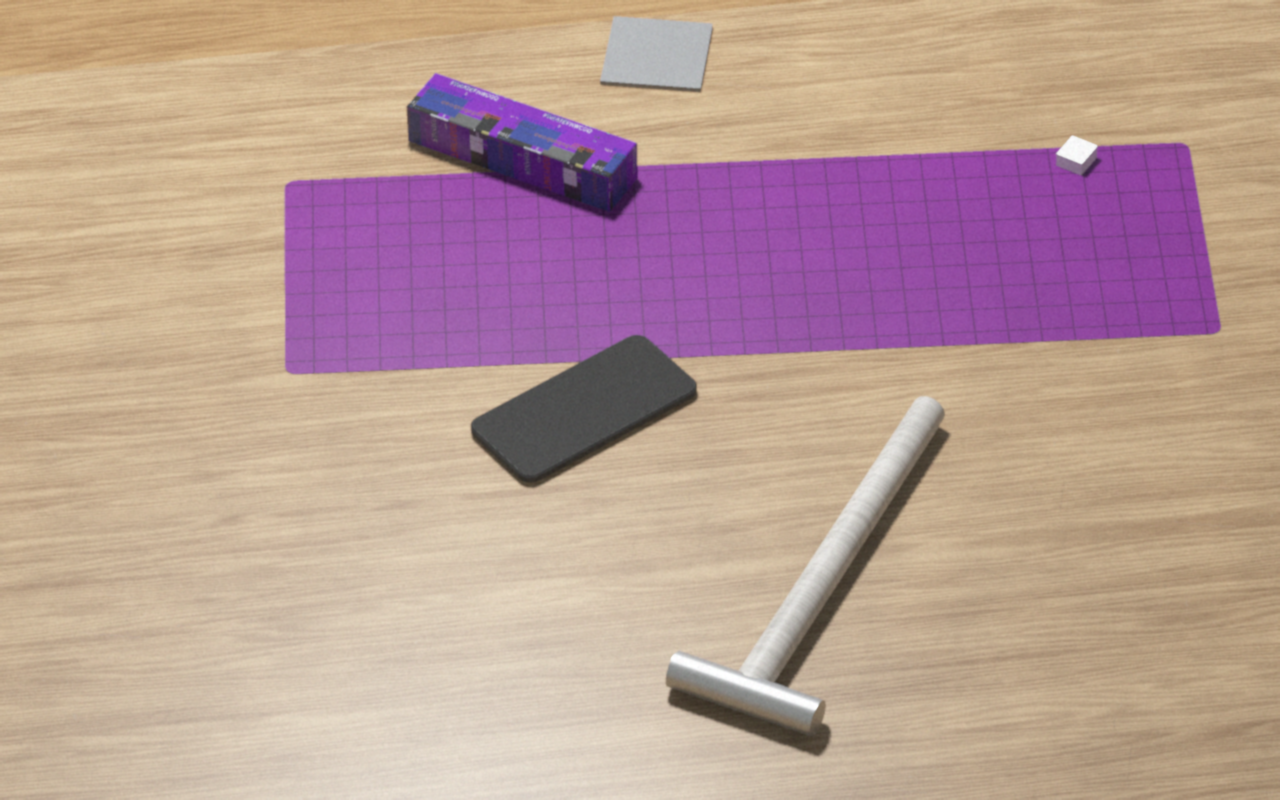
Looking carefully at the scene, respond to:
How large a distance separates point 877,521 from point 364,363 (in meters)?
0.413

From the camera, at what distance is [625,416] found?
4.145 meters

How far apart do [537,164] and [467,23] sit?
1399mm

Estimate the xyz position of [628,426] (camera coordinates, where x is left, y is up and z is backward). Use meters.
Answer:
(0.008, -0.019, -4.139)

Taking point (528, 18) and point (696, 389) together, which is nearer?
point (696, 389)

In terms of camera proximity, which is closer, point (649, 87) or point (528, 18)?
point (649, 87)

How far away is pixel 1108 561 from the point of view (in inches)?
159.18

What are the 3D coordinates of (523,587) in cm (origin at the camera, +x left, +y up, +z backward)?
(8.2, -13.3, -403.4)

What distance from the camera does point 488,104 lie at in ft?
14.285

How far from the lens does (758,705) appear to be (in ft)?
12.864

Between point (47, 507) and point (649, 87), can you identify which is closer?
point (47, 507)

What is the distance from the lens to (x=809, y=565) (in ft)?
13.168

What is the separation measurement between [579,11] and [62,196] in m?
1.444

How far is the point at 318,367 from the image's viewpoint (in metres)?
4.200

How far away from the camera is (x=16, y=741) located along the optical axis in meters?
3.934

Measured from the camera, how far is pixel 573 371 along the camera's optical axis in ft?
13.715

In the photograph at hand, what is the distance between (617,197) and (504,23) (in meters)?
1.406
